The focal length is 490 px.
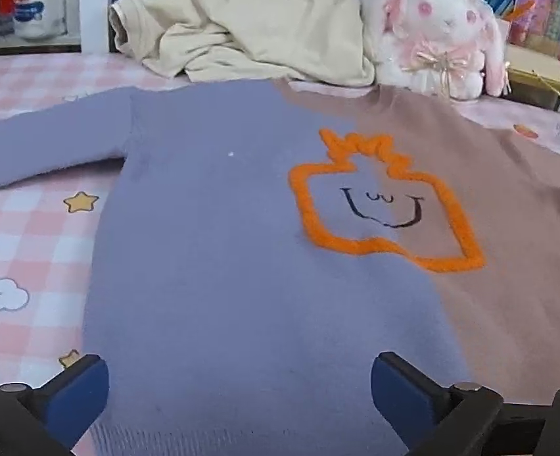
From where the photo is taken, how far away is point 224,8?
55.3 cm

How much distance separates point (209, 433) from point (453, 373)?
127 millimetres

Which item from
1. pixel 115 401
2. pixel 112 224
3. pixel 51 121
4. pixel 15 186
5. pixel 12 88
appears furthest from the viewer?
pixel 12 88

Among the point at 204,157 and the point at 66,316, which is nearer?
the point at 66,316

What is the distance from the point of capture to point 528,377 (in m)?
0.248

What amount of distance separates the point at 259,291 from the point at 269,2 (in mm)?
435

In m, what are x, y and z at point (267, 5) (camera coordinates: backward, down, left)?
(-0.568, -0.277, 0.012)

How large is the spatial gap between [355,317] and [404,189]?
16.0cm

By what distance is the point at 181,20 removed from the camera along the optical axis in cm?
54.4

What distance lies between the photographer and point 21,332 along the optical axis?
0.234 meters

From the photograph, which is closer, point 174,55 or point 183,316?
point 183,316

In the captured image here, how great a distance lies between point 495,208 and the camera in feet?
1.268

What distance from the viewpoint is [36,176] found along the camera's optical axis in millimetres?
348

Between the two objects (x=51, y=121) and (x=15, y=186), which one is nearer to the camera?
(x=15, y=186)

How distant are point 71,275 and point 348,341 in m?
0.165

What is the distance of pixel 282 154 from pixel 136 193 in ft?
0.419

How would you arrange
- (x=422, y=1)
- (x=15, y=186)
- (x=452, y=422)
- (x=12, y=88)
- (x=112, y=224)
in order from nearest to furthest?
(x=452, y=422)
(x=112, y=224)
(x=15, y=186)
(x=12, y=88)
(x=422, y=1)

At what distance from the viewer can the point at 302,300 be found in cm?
27.2

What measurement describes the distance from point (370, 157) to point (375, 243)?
0.444 ft

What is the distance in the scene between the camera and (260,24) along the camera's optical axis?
0.560m

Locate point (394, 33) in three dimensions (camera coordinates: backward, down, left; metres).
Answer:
(-0.564, -0.239, -0.144)

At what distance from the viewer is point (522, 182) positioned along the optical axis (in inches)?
16.97

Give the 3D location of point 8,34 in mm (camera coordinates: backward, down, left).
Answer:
(-625, -300, 407)
